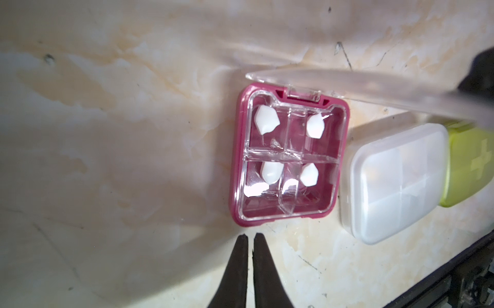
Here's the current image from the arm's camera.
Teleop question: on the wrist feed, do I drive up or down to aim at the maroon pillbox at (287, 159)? up
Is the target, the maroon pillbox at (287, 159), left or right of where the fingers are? right
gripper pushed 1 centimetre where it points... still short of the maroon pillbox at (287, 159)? yes
